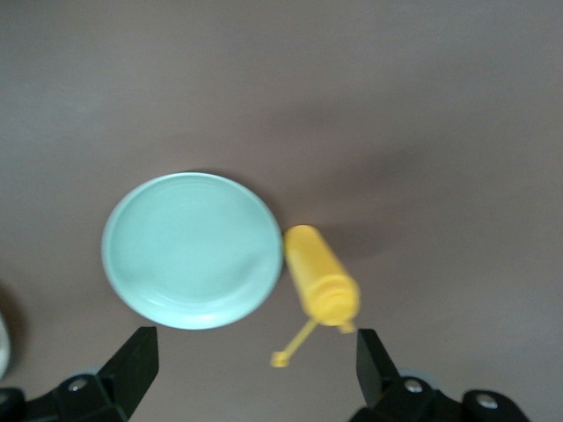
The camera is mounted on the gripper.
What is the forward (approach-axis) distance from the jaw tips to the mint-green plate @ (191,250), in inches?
10 inches
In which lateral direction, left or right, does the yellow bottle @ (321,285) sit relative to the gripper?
right
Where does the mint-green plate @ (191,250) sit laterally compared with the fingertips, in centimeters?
10 centimeters left
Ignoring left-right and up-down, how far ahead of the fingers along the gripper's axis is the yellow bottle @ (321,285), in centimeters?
13 centimeters
